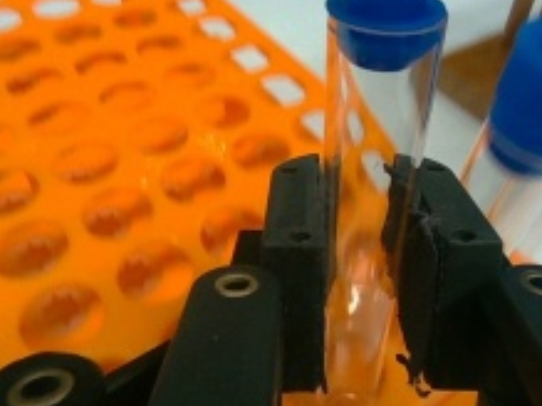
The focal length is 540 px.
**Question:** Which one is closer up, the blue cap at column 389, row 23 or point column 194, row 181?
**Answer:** That's the blue cap at column 389, row 23.

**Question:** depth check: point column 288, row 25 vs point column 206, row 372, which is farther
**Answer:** I think point column 288, row 25.

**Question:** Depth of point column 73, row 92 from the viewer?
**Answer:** That's 178 mm.

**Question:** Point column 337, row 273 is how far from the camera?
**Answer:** Estimated at 78 mm.

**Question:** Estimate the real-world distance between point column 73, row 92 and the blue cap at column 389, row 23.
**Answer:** About 147 mm apart.

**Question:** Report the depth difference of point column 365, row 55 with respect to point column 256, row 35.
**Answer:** My estimate is -148 mm.

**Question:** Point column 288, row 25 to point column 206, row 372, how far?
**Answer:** I get 272 mm.

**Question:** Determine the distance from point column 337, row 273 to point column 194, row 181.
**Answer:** 85 mm or so.

